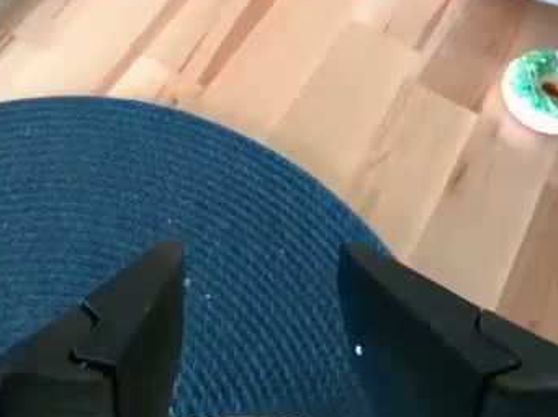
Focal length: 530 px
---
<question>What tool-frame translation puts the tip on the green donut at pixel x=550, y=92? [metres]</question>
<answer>0.165 m right; 0.001 m up; 0.187 m forward</answer>
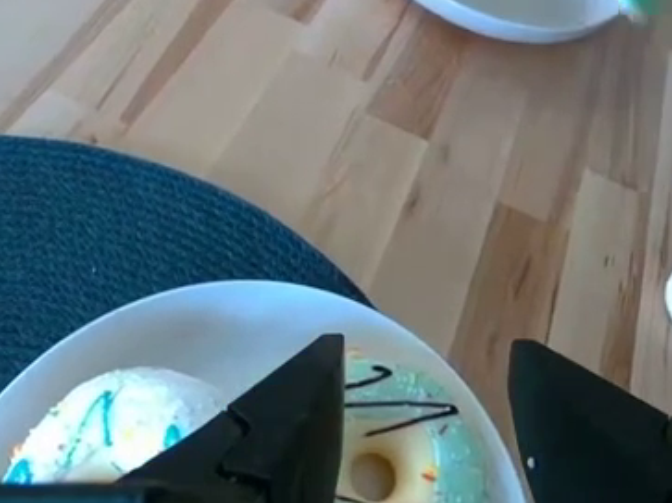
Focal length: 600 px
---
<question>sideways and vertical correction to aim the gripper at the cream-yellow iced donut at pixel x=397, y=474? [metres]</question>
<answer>0.006 m left; 0.089 m down</answer>
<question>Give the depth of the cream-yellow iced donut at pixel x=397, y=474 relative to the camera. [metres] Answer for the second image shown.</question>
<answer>about 0.216 m</answer>
